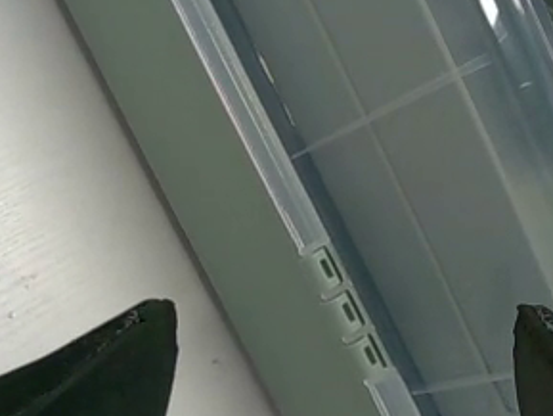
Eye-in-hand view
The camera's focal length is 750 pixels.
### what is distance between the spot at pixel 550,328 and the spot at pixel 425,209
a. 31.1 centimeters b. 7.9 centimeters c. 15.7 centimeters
c

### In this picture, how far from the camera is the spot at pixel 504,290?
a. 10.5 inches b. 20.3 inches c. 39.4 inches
a

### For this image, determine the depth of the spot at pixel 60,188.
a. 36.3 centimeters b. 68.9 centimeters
a

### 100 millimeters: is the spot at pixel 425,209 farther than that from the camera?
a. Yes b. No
a

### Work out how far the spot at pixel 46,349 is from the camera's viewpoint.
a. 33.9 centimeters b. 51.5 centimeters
a

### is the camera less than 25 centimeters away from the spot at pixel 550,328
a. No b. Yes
b

